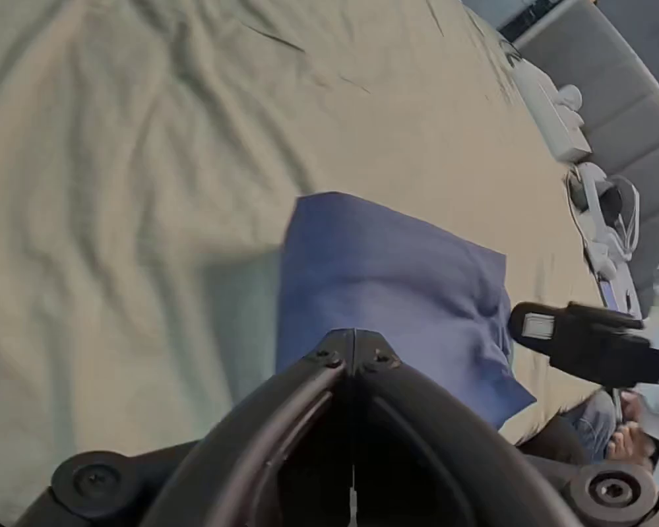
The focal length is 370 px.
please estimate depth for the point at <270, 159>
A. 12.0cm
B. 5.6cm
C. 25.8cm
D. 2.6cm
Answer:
C.
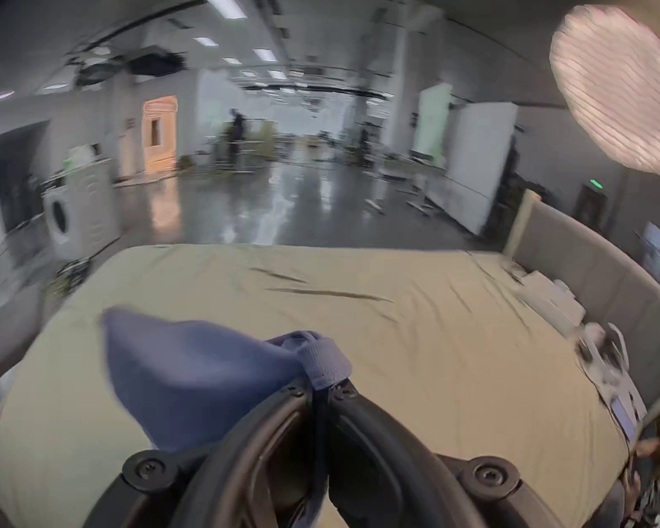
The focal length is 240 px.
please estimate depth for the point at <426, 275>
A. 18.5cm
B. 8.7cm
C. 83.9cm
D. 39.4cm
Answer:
C.
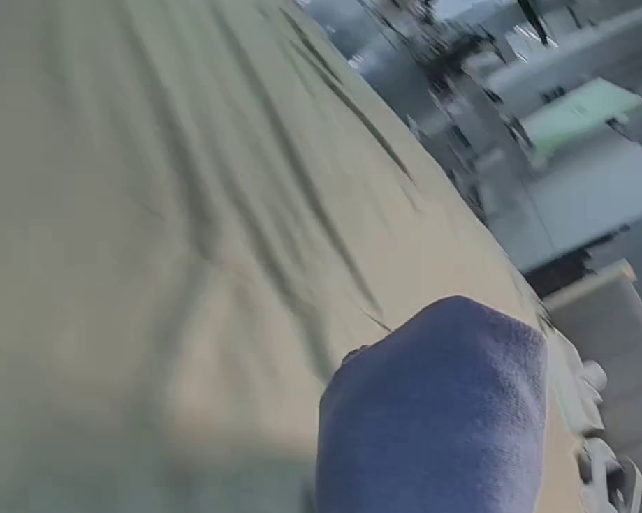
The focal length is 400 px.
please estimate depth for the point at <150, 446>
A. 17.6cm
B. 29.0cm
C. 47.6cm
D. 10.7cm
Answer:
A.
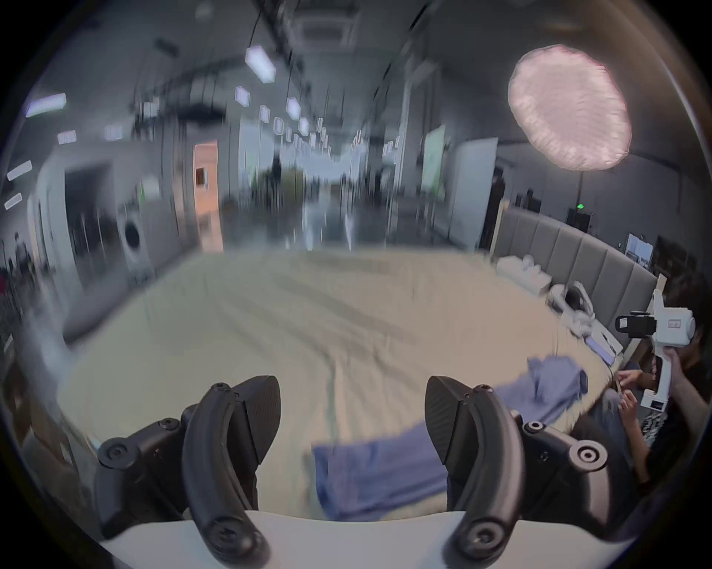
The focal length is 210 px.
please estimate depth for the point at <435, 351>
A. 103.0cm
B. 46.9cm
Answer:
B.
